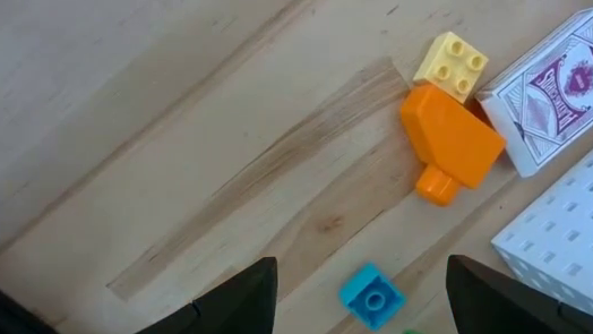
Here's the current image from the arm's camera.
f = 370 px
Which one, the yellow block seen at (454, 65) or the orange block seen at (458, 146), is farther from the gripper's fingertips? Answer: The yellow block
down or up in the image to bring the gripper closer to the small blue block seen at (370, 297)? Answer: Down
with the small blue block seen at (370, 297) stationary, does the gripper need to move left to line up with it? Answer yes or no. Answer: No
